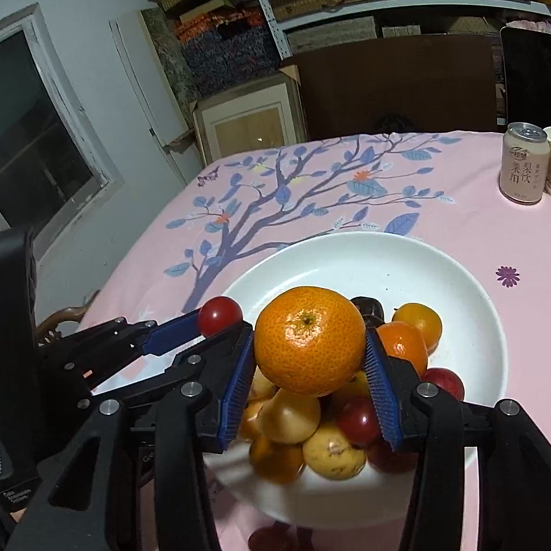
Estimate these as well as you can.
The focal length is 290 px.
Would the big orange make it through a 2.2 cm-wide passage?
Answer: nope
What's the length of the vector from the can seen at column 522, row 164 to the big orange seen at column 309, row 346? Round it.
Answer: My estimate is 33 cm.
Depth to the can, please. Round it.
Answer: Estimated at 25 cm.
